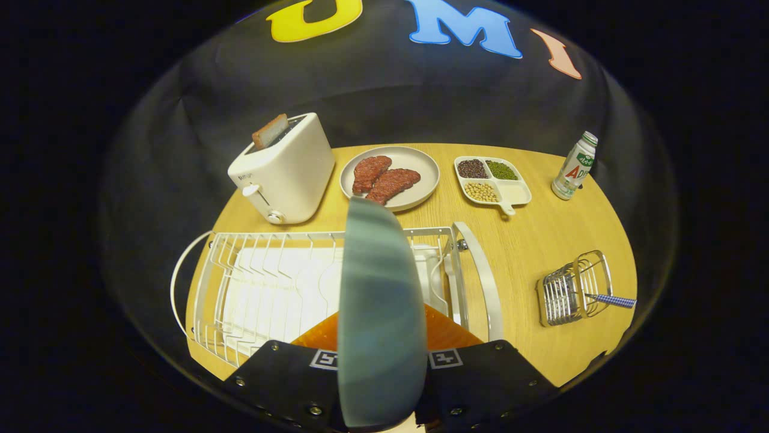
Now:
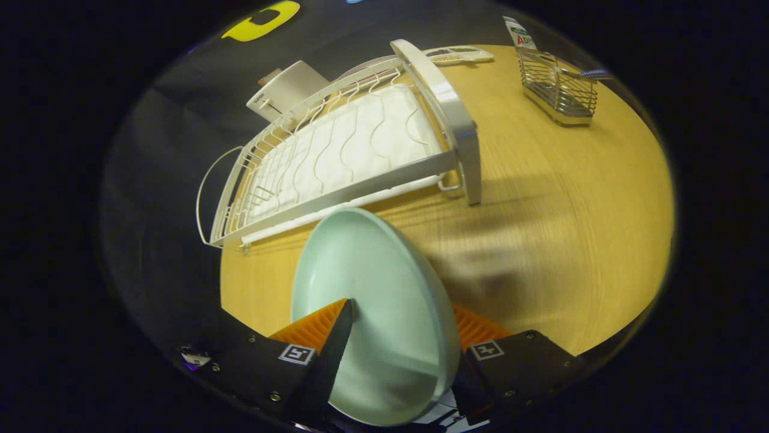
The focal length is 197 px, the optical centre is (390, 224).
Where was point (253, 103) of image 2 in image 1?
[238, 178]
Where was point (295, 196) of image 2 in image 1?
hidden
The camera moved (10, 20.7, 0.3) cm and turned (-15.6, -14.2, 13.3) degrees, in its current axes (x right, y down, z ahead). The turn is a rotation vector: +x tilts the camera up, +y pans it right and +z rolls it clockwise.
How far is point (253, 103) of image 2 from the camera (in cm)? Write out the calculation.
Match in image 1: (238, 178)
Lens distortion: too large to triangulate
Estimated depth ≈ 27.1 cm
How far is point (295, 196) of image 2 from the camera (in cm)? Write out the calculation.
Match in image 1: hidden, so can't triangulate
Estimated depth ≈ 27.5 cm
